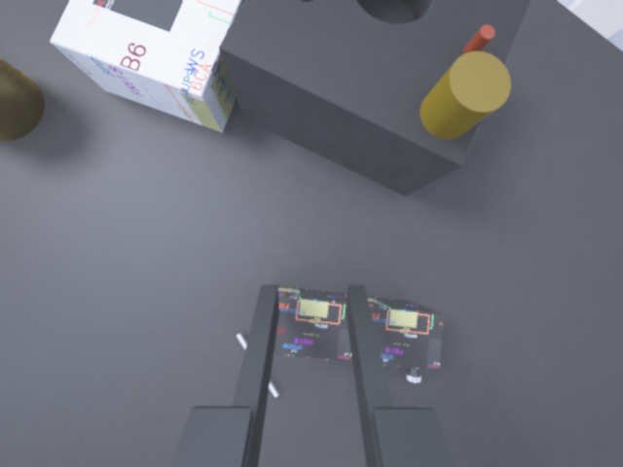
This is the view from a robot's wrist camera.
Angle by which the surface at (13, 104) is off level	89°
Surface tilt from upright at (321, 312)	90°
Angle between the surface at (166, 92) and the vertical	0°
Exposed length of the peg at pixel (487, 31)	14 millimetres
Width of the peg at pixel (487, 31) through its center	7 millimetres
